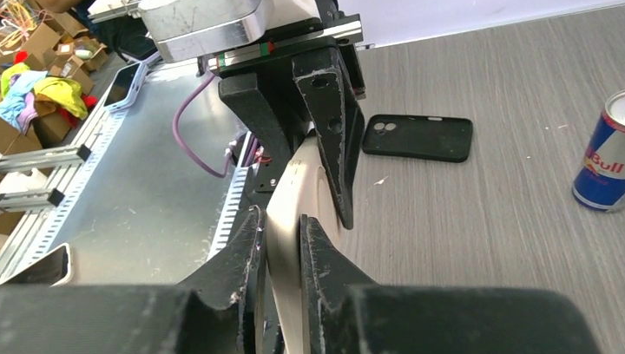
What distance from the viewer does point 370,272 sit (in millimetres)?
459

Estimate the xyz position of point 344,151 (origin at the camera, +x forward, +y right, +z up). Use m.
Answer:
(0.219, 0.018, 0.015)

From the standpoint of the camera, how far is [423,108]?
1.961 feet

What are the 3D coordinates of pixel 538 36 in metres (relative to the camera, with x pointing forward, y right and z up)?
(0.624, 0.365, 0.229)

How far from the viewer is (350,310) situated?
3.9cm

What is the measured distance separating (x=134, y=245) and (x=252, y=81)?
50.5cm

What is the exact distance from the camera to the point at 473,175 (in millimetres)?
500

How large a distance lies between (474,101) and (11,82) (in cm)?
293.1

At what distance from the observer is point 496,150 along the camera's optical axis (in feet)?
1.69

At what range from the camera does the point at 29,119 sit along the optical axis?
2.18 metres

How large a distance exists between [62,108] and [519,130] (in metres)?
2.76

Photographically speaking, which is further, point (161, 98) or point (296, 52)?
point (161, 98)

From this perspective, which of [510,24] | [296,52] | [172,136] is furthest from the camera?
[172,136]

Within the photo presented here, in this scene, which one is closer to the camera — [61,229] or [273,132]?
[273,132]

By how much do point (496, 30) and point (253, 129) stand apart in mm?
614

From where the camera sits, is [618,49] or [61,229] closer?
[618,49]

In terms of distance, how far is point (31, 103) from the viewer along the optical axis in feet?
7.25

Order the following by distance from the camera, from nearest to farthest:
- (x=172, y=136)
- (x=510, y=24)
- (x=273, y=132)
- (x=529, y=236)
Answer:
(x=273, y=132) → (x=529, y=236) → (x=510, y=24) → (x=172, y=136)

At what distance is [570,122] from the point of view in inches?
20.07

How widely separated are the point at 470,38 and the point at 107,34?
1394mm

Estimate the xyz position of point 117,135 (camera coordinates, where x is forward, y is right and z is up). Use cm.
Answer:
(79.7, -42.8, 9.0)

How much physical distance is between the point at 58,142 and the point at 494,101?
2.69 metres

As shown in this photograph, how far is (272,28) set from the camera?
181mm
